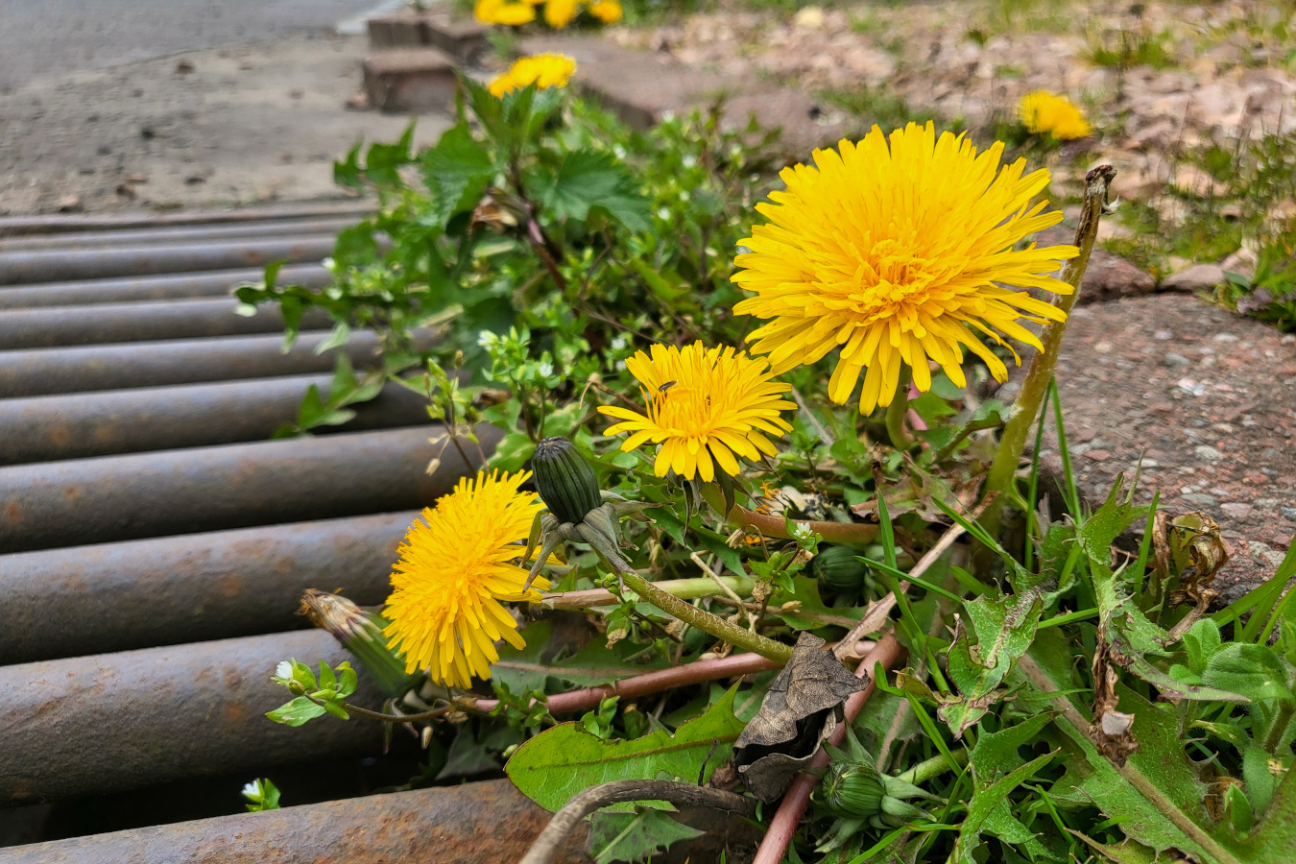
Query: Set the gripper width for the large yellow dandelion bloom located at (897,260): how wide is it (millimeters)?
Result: About 43mm.
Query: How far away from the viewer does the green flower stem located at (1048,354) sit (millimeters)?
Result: Maybe 138mm.
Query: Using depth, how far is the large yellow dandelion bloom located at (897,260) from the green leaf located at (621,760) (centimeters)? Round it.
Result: The distance is about 8cm.
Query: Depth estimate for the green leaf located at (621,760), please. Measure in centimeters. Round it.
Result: Estimated at 13cm.
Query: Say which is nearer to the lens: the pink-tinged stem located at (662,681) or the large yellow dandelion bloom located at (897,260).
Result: I'd say the large yellow dandelion bloom.
